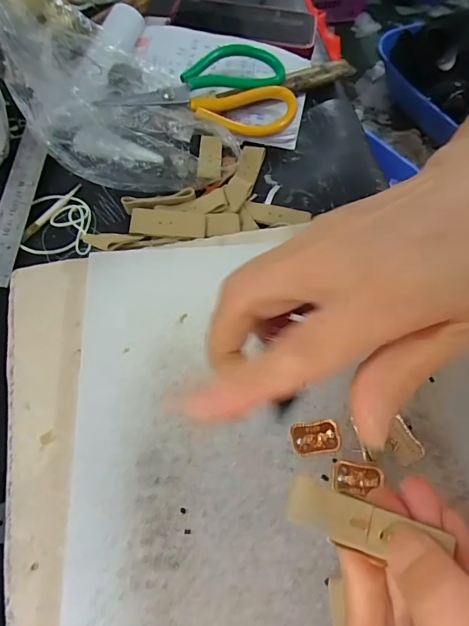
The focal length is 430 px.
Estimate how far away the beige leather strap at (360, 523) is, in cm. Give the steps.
Endpoints: (290, 489), (453, 555)
Actual size ≈ 6.0 cm
Size in the image = √((453 − 290)² + (555 − 489)²) = 176 px
Depth = focal length × actual size ÷ size in the image = 430 × 6.0 ÷ 176 = 14.7 cm
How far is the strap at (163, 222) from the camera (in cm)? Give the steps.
Endpoints: (130, 221), (206, 226)
Actual size ≈ 6.0 cm
Size in the image = √((206 − 130)² + (226 − 221)²) = 76 px
Depth = focal length × actual size ÷ size in the image = 430 × 6.0 ÷ 76 = 33.9 cm
